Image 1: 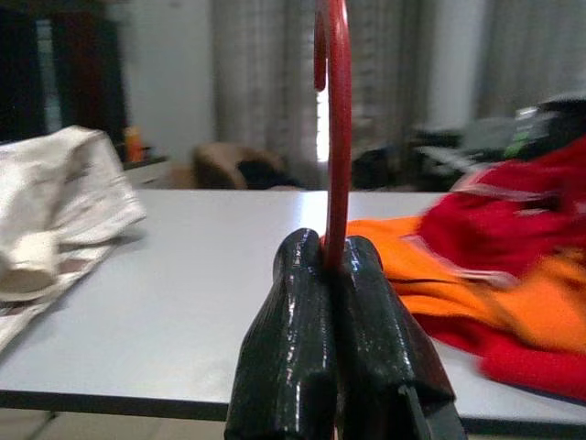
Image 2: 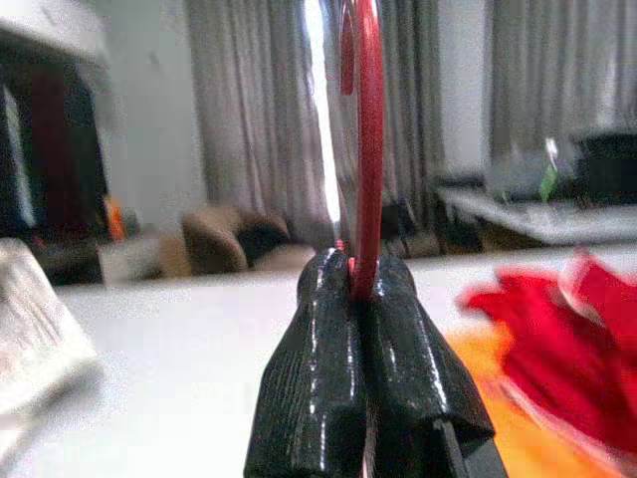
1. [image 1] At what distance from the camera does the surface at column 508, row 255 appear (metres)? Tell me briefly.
Around 0.303 metres.
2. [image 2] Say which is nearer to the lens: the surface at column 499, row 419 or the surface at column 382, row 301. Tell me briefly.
The surface at column 382, row 301 is closer to the camera.
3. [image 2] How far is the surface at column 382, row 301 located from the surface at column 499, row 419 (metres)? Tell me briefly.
Straight line: 0.217 metres.
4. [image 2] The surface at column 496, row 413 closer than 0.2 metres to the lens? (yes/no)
no
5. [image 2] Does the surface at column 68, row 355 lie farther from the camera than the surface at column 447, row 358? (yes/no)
yes
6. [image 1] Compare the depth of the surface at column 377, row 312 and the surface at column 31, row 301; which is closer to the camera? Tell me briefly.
The surface at column 377, row 312 is nearer the lens.
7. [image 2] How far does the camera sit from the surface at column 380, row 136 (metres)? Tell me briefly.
Around 0.061 metres.
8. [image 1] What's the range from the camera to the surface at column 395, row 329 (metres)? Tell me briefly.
Looks like 0.063 metres.
